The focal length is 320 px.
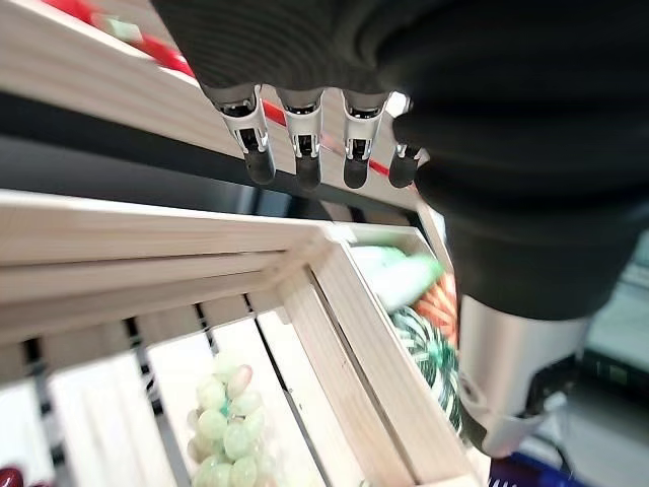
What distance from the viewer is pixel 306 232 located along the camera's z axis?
0.355 meters

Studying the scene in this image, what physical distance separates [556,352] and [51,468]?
11.44 inches

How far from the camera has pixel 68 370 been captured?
0.240 meters

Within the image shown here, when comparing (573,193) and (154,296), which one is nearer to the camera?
(573,193)

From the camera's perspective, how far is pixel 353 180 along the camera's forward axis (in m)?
0.186

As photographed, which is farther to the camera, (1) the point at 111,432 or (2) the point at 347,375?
(2) the point at 347,375

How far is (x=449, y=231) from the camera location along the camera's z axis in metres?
0.064

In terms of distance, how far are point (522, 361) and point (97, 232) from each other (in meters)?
0.205

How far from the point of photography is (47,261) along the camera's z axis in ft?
0.576

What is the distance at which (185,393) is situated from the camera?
0.940 feet

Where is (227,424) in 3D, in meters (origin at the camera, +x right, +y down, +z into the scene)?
(-0.094, 0.148, 0.291)

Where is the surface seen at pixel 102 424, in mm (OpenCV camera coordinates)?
(-169, 120, 237)

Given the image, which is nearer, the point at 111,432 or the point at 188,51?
the point at 188,51

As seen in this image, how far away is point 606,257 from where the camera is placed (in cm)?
4.9

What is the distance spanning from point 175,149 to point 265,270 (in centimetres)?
18.4

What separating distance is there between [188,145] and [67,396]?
0.662 feet

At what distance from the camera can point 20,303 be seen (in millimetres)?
195
